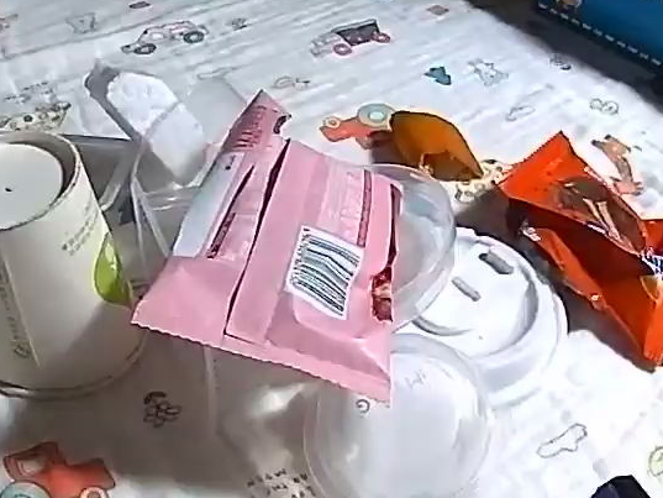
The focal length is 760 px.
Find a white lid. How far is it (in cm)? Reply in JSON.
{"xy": [501, 321], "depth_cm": 28.5}
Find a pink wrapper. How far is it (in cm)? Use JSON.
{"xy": [285, 260], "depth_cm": 24.0}
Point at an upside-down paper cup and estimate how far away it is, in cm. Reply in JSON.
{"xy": [35, 272], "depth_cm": 24.4}
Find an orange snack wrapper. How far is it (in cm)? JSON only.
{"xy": [612, 235], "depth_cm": 30.6}
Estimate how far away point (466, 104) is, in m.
0.41
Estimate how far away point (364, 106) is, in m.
0.41
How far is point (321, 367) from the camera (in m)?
0.23
